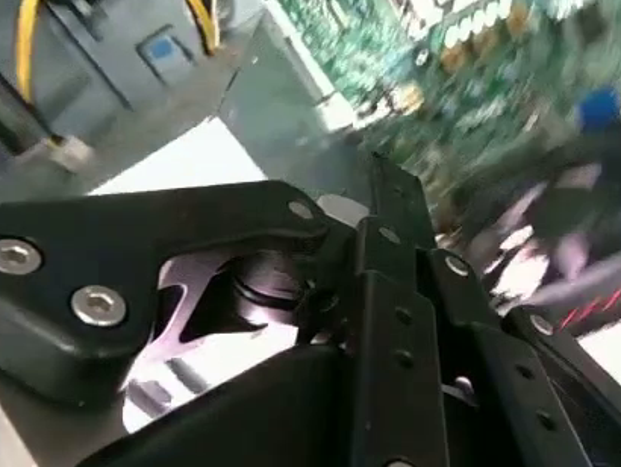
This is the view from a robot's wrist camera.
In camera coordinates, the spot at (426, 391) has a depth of 7.9 cm.
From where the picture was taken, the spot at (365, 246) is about 11.4 cm away.
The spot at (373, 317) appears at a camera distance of 8.9 cm.
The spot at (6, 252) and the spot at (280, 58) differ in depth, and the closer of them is the spot at (6, 252).
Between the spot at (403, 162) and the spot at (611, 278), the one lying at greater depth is the spot at (403, 162).
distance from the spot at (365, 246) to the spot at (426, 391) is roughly 3.9 cm
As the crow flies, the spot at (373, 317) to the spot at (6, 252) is 5.1 cm.
